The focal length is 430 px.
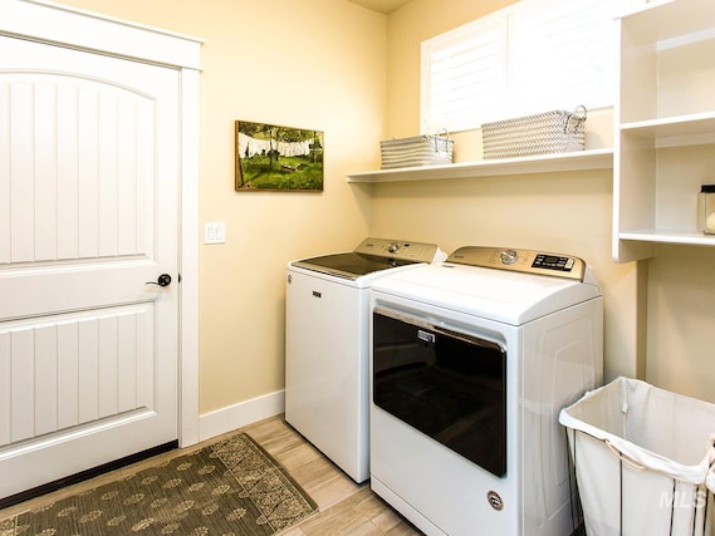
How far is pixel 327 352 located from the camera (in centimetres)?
214

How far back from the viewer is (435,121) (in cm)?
261

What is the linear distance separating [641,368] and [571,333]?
508 mm

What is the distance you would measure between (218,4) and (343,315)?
173cm

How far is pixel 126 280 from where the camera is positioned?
2.01 metres

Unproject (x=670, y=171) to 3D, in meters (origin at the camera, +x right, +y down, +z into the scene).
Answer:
(1.23, -0.38, 1.73)

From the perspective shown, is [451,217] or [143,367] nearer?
[143,367]

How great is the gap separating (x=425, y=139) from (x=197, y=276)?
4.66 ft

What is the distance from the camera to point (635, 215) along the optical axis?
5.30ft

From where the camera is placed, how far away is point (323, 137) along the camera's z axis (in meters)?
2.67

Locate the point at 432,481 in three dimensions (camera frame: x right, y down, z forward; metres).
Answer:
(0.29, 0.81, 1.64)

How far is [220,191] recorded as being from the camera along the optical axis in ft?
7.51

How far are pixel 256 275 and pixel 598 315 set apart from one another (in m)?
1.72

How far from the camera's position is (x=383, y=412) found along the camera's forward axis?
6.06 feet

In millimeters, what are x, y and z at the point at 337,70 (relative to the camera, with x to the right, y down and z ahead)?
(-131, -1255, 2716)

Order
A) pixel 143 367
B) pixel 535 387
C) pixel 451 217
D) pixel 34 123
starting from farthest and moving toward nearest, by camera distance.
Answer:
pixel 451 217, pixel 143 367, pixel 34 123, pixel 535 387

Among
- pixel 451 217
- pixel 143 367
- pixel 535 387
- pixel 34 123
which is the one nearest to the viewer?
pixel 535 387

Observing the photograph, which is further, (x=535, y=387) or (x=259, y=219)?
(x=259, y=219)

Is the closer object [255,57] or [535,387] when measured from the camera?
[535,387]

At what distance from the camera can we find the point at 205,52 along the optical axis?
85.2 inches

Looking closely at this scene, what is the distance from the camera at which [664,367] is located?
5.92 feet

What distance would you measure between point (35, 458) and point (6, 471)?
10 centimetres

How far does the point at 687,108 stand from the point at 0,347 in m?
2.90
